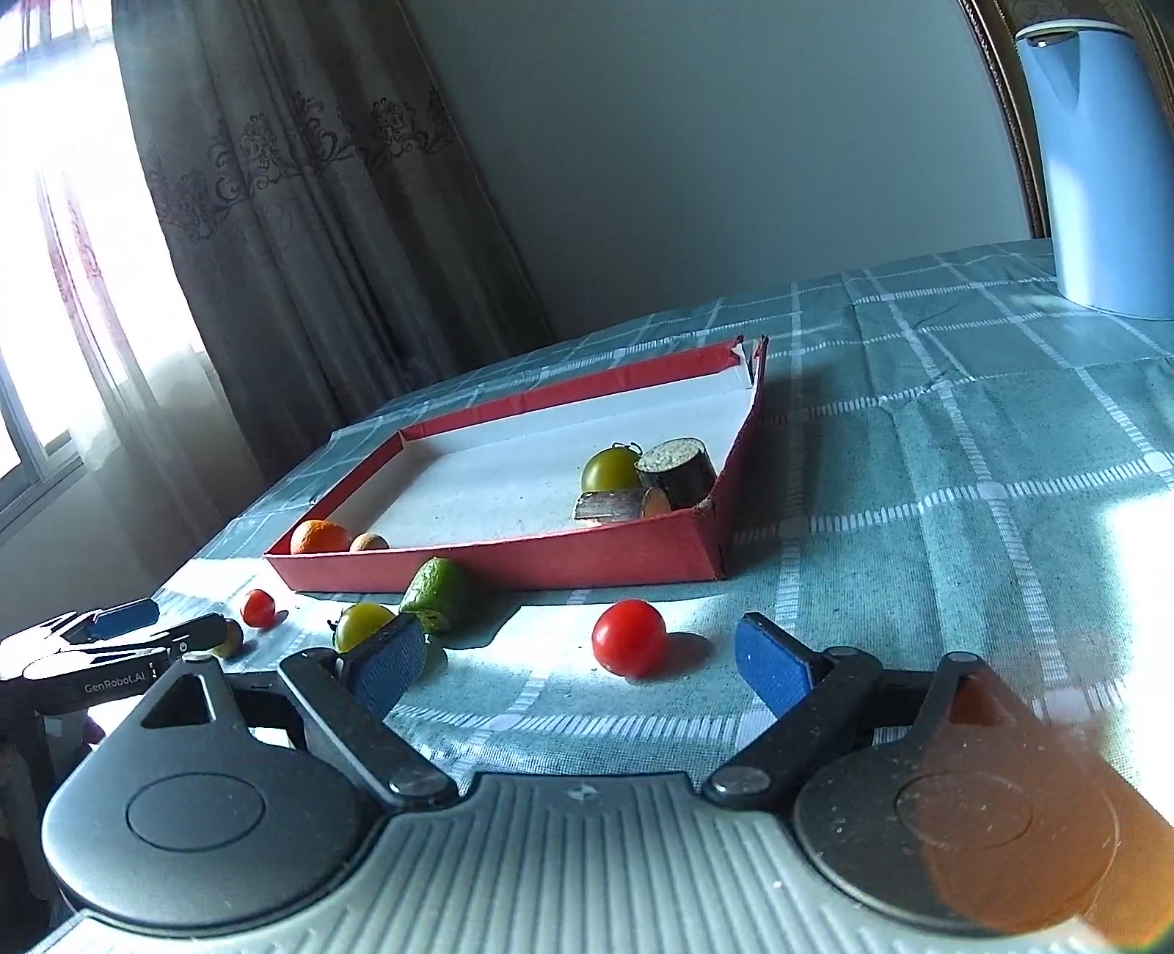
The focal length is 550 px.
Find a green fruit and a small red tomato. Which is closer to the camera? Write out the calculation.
Green fruit: at (356, 617), depth ≈ 23.1 cm
Small red tomato: at (629, 637), depth ≈ 17.6 cm
Compare the depths: 17.6 < 23.1
Closer: small red tomato
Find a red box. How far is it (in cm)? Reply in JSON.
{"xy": [446, 478], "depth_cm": 41.7}
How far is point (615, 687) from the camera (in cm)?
18.3
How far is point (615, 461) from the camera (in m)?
0.266
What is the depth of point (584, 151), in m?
1.104
